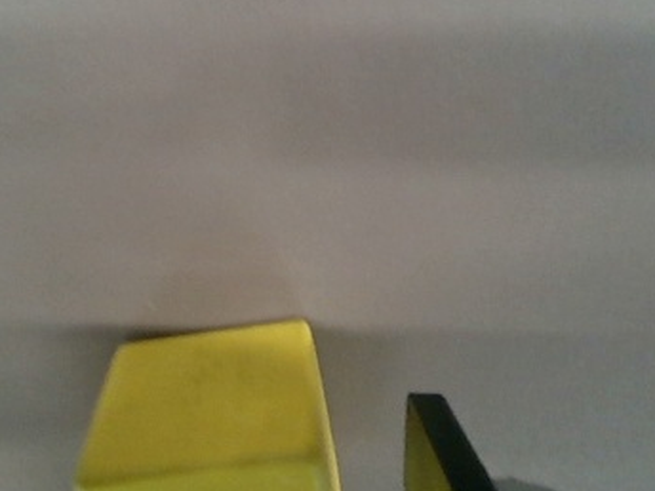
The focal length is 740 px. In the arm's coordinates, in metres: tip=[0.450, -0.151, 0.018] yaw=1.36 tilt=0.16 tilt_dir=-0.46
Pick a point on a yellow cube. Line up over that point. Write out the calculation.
Yellow cube: at (212, 465)
Spot straight below the gripper: (196, 411)
Gap right in the image ≈ 0.005 m
Gap up in the image ≈ 0.004 m
Image right, in the arm's axes = (cos(yaw), sin(yaw)) = (cos(1.36), sin(1.36)) = (0.209, 0.978)
Image up, in the arm's axes = (-sin(yaw), cos(yaw)) = (-0.978, 0.209)
Move = gap right × image right + gap up × image up = 0.005 × (0.209, 0.978) + 0.004 × (-0.978, 0.209) = (-0.003, 0.006) m
Goal = tip + move = (0.450, -0.151) + (-0.003, 0.006) = (0.447, -0.145) m
Distance to move = √((-0.003)² + 0.006²) = 0.007 m
Lined up before moving (within 0.02 m)? 0.007 < 0.02, so yes
